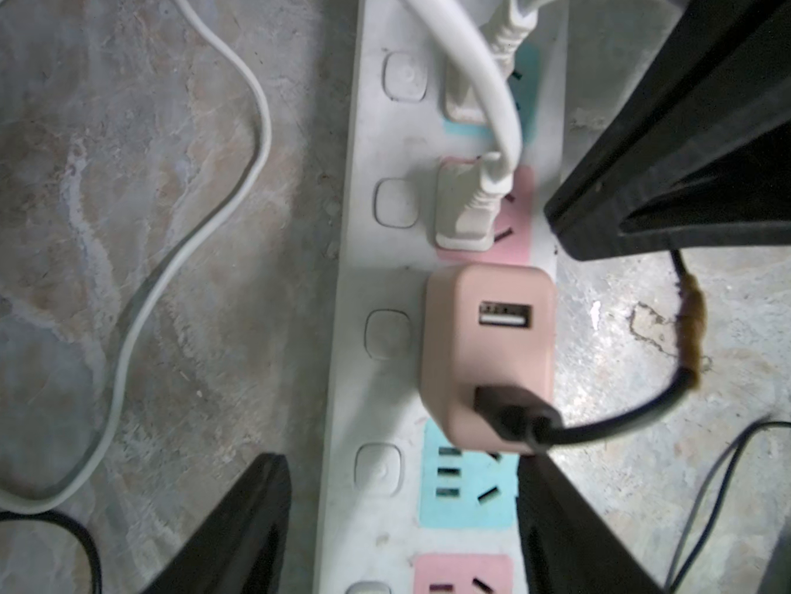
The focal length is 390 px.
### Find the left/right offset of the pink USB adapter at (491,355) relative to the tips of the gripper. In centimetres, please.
right: 2.1 cm

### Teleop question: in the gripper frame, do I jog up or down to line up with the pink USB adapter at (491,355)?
up

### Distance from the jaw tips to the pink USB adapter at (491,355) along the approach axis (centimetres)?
0.9 cm

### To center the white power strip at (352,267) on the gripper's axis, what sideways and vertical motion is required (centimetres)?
left: 1.7 cm / up: 2.3 cm

